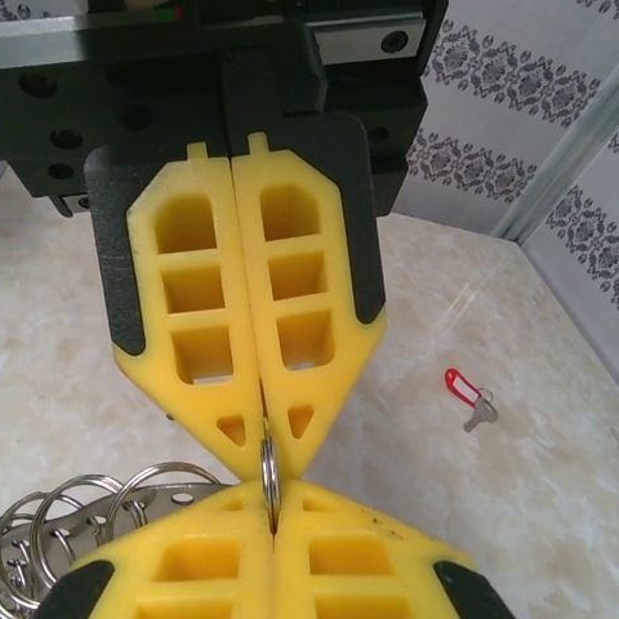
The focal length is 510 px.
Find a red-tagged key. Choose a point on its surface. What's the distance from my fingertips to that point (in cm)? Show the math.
Where the fingertips would meet: pixel (277, 506), depth ≈ 9.3 cm
Red-tagged key: pixel (461, 387), depth ≈ 49.3 cm
Ahead = object depth - fingertip depth = 49.3 - 9.3 = 40.0 cm
Right of the fingertips ≈ 18.2 cm
Down from the fingertips ≈ 3.5 cm
Distance = √(ahead² + right² + down²) = √(40.0² + 18.2² + 3.5²) = 44.1 cm
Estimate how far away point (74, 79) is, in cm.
9.5
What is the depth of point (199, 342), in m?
0.10
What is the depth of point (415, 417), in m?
0.45
